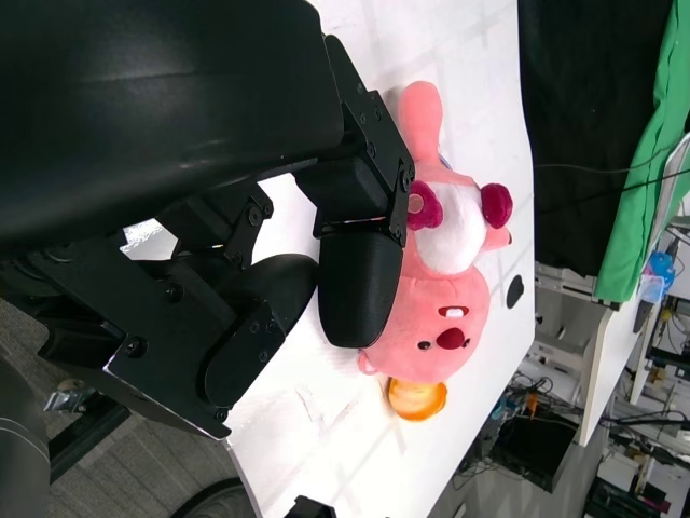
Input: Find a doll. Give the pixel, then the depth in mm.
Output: (431, 314), 335 millimeters
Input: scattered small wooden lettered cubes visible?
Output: nope
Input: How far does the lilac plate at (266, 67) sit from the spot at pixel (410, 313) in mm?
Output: The camera can't see the lilac plate from here.
